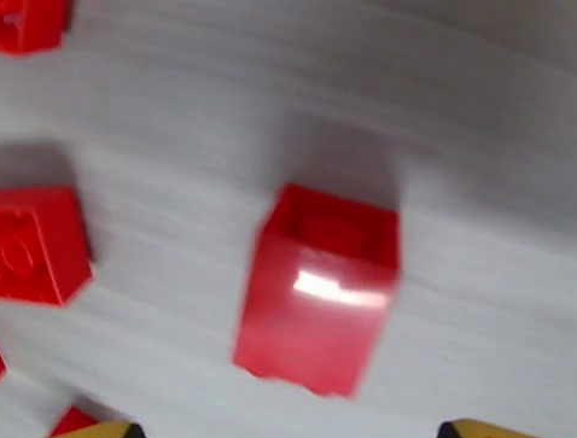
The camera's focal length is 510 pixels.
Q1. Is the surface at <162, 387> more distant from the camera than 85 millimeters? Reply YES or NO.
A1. YES

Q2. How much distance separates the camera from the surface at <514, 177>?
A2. That's 120 millimeters.

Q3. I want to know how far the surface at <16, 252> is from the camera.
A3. Estimated at 138 millimeters.

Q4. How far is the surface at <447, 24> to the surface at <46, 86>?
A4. Estimated: 113 millimeters.

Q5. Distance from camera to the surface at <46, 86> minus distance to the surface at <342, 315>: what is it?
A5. 27 millimeters behind.

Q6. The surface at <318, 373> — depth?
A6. About 117 millimeters.

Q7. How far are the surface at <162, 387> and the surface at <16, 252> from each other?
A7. ~71 millimeters

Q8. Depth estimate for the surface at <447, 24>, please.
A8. About 109 millimeters.

